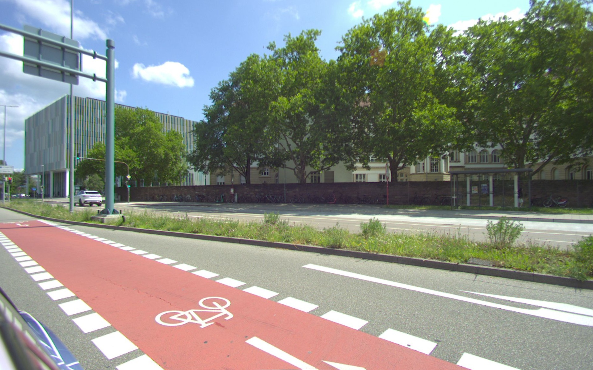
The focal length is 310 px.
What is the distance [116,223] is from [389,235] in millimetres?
10131

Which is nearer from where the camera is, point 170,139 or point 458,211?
point 458,211

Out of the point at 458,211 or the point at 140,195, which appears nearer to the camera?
the point at 458,211

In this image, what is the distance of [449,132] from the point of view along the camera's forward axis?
2209cm

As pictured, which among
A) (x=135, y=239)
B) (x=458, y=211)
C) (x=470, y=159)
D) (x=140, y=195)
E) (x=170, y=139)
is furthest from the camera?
(x=470, y=159)

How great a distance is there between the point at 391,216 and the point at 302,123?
11.5 m

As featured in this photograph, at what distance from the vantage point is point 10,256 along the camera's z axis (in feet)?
22.8

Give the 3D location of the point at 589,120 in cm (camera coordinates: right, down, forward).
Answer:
(2082, -433, 2153)

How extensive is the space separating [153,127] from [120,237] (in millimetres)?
45622

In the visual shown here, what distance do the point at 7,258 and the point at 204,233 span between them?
4.41 m

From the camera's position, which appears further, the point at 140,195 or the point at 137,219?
the point at 140,195

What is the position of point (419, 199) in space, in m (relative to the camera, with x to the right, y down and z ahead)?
(12.09, 1.38, 29.09)

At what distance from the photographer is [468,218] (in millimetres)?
17135

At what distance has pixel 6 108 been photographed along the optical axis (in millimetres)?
39028

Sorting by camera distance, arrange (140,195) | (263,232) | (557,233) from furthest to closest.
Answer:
(140,195) > (557,233) > (263,232)

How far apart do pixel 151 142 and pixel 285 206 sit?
32044 millimetres

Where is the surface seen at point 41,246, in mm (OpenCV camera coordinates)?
(-6665, 1616, 8210)

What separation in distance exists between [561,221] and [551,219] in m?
0.38

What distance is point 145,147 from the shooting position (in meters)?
50.1

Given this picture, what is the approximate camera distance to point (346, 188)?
105 ft

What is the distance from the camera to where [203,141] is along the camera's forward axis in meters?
34.5

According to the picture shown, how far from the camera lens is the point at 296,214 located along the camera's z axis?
2339cm

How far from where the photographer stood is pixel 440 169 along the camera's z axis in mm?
54376
